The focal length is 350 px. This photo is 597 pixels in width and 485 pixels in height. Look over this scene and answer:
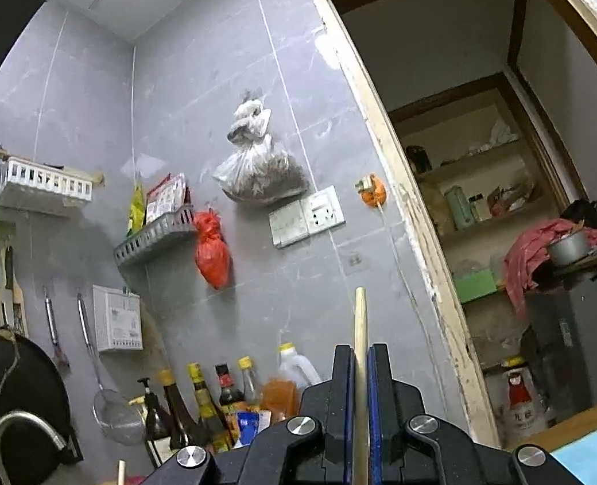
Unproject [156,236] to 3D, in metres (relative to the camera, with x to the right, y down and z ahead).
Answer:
(-0.359, -0.020, 0.840)

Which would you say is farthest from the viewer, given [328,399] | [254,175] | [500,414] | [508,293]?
[508,293]

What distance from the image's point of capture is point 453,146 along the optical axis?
1953 millimetres

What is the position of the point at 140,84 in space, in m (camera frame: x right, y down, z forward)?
(-0.630, -0.608, 1.175)

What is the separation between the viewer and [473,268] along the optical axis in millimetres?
1799

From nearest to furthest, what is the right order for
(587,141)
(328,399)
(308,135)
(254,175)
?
(328,399) → (254,175) → (308,135) → (587,141)

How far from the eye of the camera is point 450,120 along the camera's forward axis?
6.482ft

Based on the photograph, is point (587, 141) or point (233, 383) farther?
point (587, 141)

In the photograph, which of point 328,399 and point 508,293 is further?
point 508,293

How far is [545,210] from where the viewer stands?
1.650m

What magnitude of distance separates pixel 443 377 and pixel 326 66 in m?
0.786

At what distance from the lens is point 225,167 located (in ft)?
2.598

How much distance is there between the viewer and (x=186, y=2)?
3.786 ft

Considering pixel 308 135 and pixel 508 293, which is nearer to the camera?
pixel 308 135

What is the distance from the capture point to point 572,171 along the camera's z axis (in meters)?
1.401

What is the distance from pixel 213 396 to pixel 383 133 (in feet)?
2.527

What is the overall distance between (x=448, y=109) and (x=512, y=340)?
1.420m

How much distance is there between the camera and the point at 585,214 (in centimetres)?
128.1

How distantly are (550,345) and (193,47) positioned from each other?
1.709 m

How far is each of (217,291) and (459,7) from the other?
155.7 cm

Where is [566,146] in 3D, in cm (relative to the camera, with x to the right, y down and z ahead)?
(133.7, -52.6, 137.8)

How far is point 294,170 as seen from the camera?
2.523 ft

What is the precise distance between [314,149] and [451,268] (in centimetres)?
138.9
